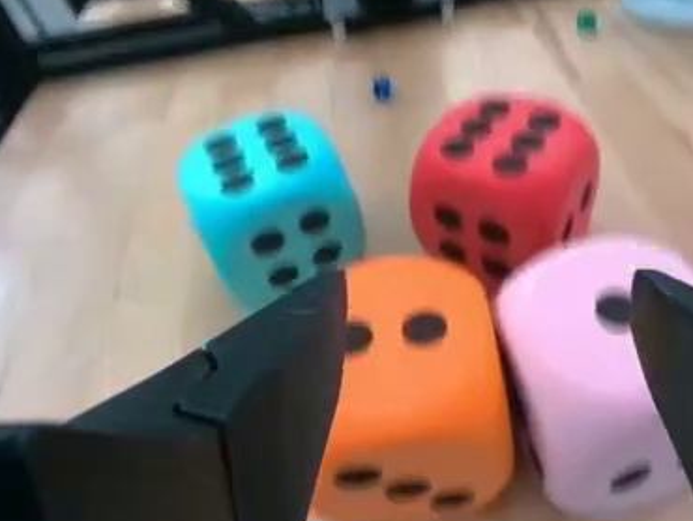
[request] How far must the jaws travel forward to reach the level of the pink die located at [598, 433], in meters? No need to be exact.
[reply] About 0.06 meters, forward only.
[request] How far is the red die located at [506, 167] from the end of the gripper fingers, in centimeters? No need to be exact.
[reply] It's 18 centimeters.
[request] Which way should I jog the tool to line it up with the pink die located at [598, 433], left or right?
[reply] Right.
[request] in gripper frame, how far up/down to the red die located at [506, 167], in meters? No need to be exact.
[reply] You'd move 0.03 meters down.
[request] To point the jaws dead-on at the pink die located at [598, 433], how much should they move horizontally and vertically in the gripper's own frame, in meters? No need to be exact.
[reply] It's 0.04 meters right and 0.09 meters down.
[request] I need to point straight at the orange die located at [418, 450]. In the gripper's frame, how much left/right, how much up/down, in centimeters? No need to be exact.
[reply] Go 2 centimeters left and 10 centimeters down.
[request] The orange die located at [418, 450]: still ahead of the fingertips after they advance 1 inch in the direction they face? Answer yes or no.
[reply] yes
